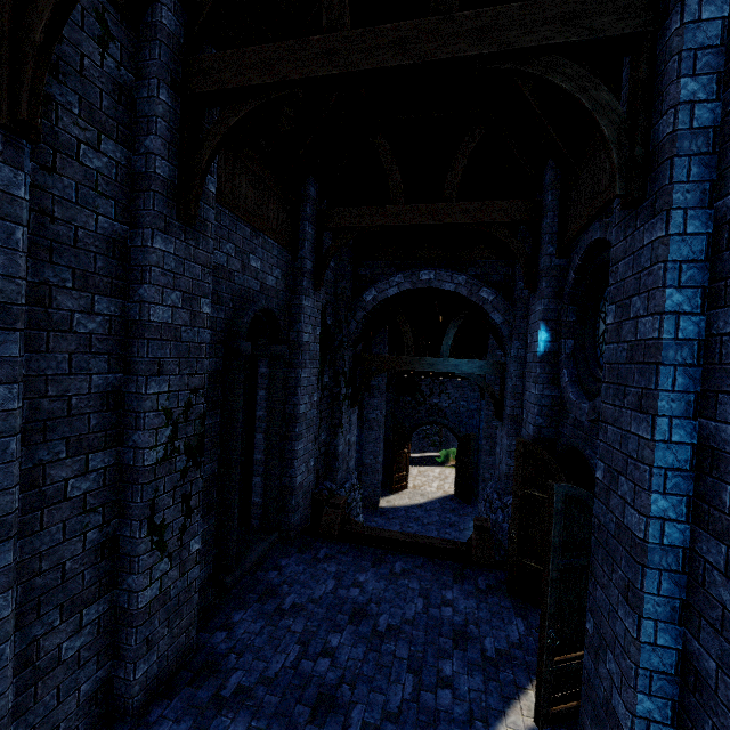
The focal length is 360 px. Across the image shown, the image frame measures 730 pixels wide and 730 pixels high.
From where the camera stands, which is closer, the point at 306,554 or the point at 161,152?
the point at 161,152

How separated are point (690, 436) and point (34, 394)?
5.04 meters

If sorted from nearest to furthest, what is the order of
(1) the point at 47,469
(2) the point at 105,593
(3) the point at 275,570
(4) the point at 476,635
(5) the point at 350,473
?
(1) the point at 47,469, (2) the point at 105,593, (4) the point at 476,635, (3) the point at 275,570, (5) the point at 350,473

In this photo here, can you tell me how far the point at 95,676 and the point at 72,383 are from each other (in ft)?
9.77

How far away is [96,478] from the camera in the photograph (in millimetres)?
3541

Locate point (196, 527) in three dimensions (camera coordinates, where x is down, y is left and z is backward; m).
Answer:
(2.04, 2.11, -4.58)

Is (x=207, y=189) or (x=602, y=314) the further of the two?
(x=602, y=314)

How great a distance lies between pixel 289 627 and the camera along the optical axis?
5184 millimetres

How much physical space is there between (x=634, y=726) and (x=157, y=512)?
14.9 ft

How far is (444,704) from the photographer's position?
4152 mm

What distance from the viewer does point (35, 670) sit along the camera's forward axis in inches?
122

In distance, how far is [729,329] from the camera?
2.35m

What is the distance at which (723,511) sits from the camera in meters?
2.30

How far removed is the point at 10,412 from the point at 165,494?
1.86 meters

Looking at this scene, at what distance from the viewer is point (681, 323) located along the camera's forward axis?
8.55 feet

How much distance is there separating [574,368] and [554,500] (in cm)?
263

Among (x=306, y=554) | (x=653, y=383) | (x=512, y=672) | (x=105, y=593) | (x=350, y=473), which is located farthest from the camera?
(x=350, y=473)

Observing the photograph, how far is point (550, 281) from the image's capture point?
631 cm

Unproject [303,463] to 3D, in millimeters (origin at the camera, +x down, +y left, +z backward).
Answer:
(2128, 1316, -7871)

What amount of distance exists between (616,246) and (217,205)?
4.82 meters

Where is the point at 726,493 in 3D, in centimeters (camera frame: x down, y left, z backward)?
(81, -227, -229)

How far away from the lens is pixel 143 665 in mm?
3867

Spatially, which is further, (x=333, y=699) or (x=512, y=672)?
(x=512, y=672)
